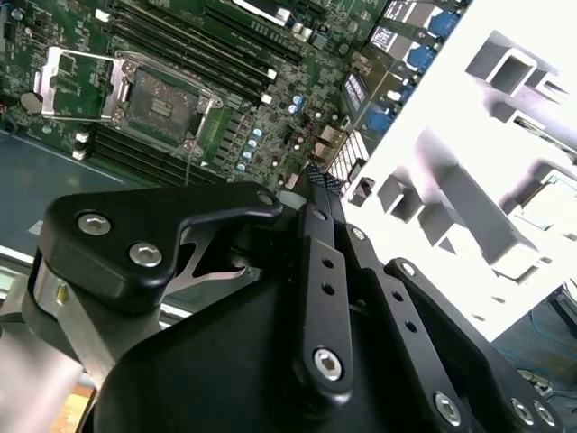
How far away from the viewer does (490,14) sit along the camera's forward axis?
16.1 centimetres

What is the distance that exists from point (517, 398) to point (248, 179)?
0.323 metres

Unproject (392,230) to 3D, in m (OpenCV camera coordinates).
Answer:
(0.127, 0.019, 0.430)

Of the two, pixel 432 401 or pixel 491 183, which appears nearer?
pixel 432 401

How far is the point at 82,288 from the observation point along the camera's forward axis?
0.237 ft

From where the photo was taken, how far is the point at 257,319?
0.246 ft

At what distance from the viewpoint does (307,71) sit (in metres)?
0.320

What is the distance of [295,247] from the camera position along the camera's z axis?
0.336 ft

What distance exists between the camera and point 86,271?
0.229ft

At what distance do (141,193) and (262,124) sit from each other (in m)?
0.268

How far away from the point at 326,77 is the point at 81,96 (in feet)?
0.762

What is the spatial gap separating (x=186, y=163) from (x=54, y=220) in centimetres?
30.7

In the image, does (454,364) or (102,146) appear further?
(102,146)

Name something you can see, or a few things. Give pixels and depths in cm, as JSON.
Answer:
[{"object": "dark motherboard socket", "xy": [160, 101], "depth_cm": 33.5}]

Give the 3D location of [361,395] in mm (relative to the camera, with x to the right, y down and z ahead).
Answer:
(15, 35, 70)

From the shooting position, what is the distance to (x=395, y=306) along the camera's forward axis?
0.290 ft

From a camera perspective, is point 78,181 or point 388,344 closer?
point 388,344

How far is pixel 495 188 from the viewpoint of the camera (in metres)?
0.389
